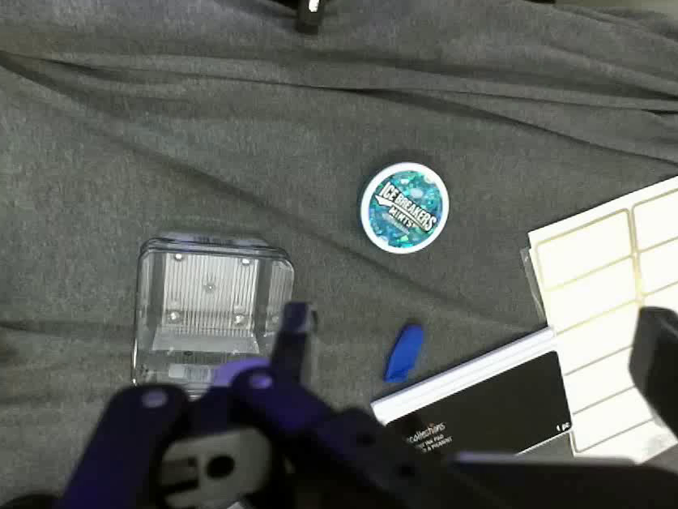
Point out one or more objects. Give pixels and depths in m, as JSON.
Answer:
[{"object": "mint tin", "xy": [406, 207], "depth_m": 0.496}]

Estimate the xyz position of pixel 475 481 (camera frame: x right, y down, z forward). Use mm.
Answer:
(20, 33, 86)

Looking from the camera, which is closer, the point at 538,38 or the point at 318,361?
the point at 538,38

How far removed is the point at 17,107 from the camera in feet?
1.421

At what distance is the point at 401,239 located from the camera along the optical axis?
1.653 feet

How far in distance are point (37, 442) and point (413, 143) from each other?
39.8 cm

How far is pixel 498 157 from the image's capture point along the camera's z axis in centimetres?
51.5

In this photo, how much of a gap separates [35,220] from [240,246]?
151mm

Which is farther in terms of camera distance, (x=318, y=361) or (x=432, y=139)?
(x=318, y=361)

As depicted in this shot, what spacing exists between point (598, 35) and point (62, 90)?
42.0cm

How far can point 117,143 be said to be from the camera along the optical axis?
451 millimetres

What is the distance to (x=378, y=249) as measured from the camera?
20.20 inches

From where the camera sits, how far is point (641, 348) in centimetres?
15.3

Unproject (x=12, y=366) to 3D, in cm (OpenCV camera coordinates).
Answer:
(-25.5, 8.8, 48.0)

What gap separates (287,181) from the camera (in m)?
0.481

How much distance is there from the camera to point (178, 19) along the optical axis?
1.391 feet

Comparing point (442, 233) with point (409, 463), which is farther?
point (442, 233)

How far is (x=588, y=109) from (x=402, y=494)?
511 mm
